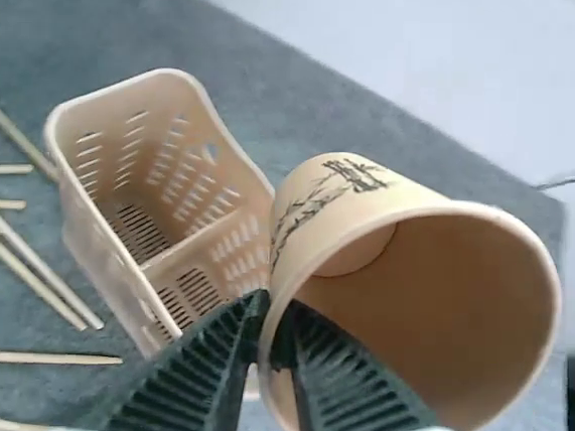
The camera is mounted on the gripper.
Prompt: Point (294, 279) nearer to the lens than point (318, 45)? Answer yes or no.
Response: Yes

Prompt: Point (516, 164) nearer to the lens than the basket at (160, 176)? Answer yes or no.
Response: No

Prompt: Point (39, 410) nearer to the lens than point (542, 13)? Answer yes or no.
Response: Yes

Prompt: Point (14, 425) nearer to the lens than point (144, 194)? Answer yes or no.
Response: Yes

